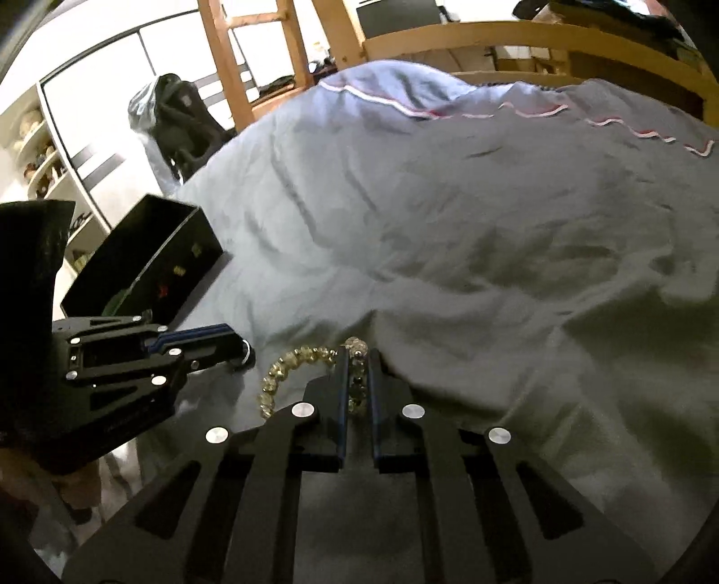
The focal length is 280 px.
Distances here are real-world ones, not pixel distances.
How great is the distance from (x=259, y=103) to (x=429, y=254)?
1976 millimetres

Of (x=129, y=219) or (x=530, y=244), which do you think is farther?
(x=129, y=219)

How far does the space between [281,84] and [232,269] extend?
1.794 m

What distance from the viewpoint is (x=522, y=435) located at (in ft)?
0.242

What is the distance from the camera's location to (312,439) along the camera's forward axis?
0.068m

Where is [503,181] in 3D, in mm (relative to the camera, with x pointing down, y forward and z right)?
(-83, 178, 109)

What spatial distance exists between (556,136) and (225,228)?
37.1 centimetres

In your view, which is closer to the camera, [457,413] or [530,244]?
[457,413]

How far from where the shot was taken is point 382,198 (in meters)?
0.218

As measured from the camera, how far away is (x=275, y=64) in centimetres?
175.4

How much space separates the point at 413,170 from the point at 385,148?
0.076 meters

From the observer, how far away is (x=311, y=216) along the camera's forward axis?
23.5cm

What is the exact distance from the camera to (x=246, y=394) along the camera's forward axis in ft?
0.465

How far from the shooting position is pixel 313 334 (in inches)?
5.95

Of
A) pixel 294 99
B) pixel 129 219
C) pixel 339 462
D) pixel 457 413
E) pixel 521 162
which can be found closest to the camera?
pixel 339 462

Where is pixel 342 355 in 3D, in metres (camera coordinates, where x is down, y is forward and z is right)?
(0.028, 0.118, -0.007)

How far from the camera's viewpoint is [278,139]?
32.7 cm
